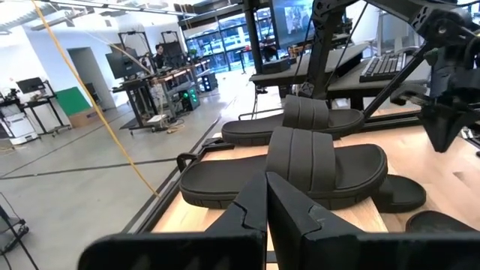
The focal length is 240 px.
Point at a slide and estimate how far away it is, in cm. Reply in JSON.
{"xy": [307, 115], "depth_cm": 40.3}
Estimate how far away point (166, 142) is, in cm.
319.1
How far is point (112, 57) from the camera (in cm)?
352.4
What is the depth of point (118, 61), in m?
3.575
